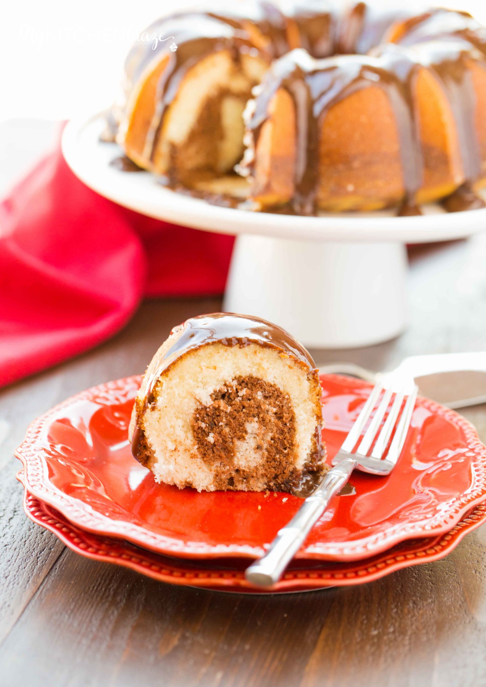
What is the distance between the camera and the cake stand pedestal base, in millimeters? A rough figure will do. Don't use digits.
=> seven hundred fifty-eight millimetres
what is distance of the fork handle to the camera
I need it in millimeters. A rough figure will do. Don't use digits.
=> four hundred seventy-four millimetres
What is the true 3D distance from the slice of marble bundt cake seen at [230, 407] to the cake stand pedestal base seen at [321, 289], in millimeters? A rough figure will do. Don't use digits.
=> two hundred twenty-five millimetres
